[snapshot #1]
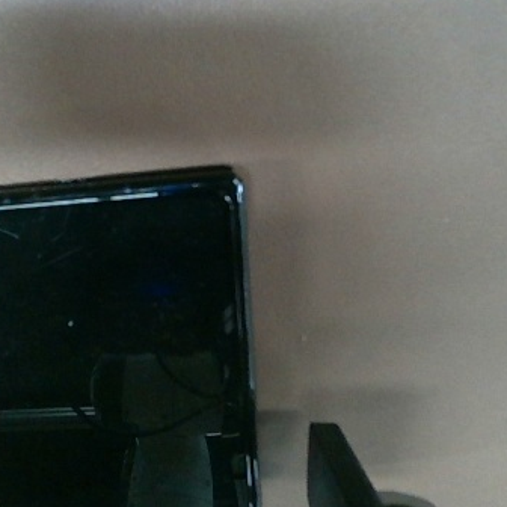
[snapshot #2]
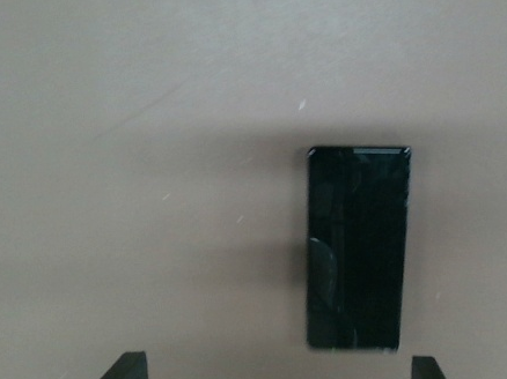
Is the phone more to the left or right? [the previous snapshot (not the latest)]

left

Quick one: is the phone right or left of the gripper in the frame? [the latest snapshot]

right

